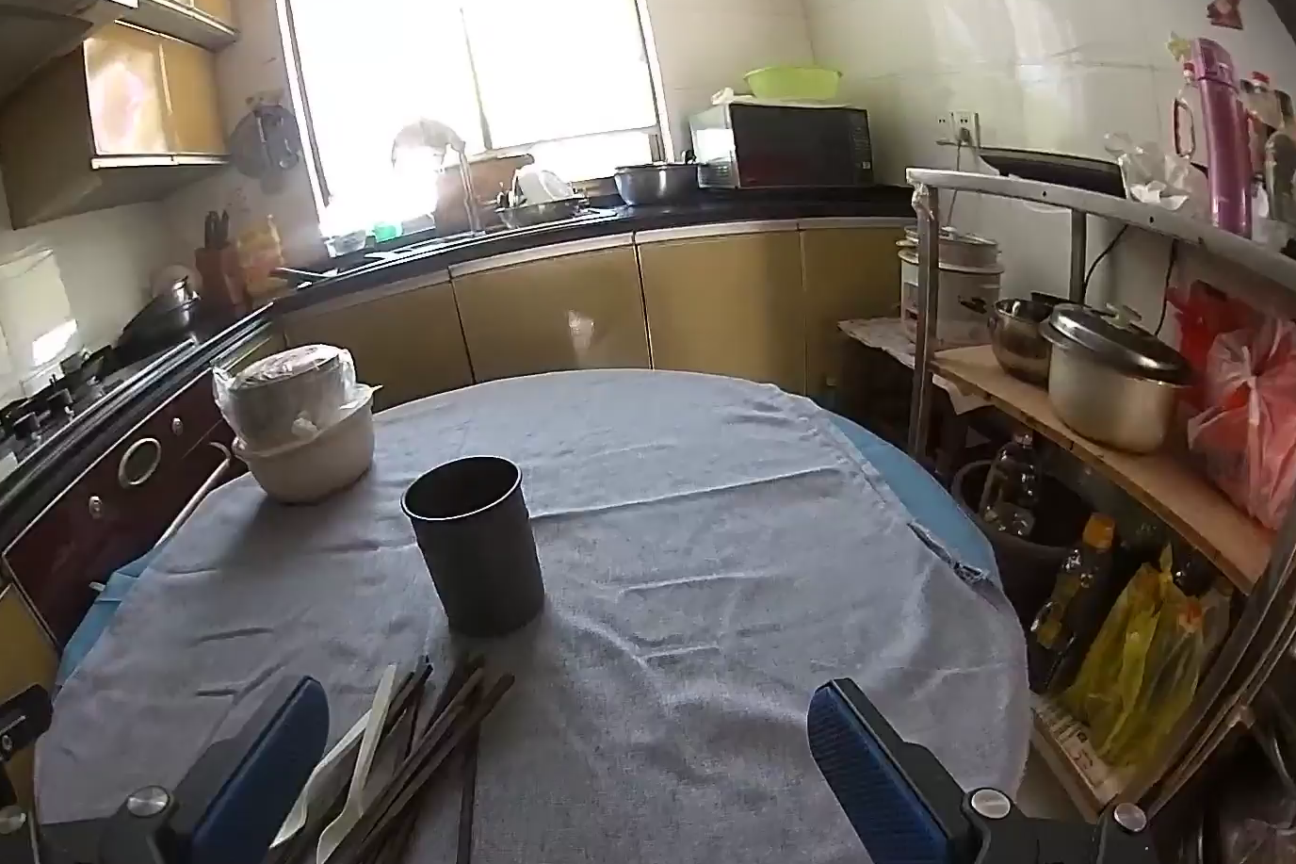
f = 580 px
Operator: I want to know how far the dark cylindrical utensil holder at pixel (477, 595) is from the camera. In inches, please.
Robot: 14.5 in.
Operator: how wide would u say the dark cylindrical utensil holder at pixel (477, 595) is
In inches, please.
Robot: 2.8 in.
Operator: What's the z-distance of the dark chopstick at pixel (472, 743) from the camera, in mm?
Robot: 310 mm.
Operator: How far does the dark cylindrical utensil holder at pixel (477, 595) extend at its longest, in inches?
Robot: 4.8 in.
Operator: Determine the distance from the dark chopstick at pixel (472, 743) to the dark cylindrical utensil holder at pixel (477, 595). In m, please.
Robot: 0.098 m.
